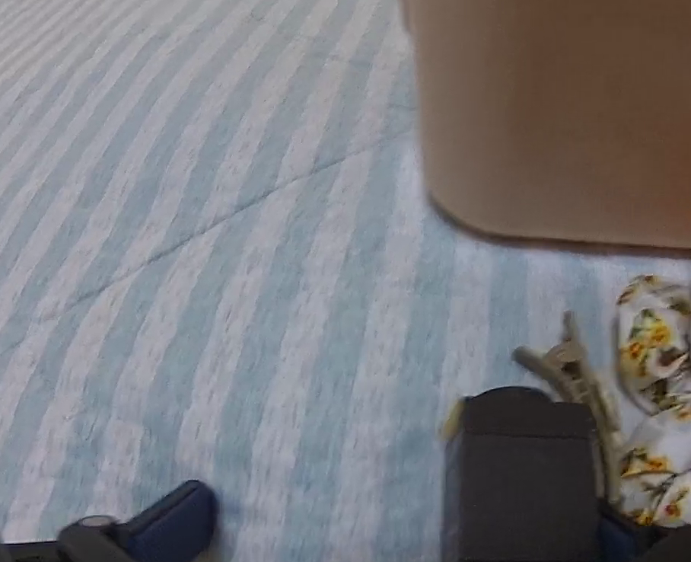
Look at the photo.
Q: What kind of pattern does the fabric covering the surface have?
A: It has light blue and white stripes.
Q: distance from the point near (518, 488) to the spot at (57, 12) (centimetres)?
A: 46.2 cm
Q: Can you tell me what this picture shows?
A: A dark gripper reaches over a blue and white striped cloth, with a beige container, a hair clip and a bunched floral fabric item on the right.
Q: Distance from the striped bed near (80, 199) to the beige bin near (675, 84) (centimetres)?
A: 22.4 cm
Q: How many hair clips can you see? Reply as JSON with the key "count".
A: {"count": 1}
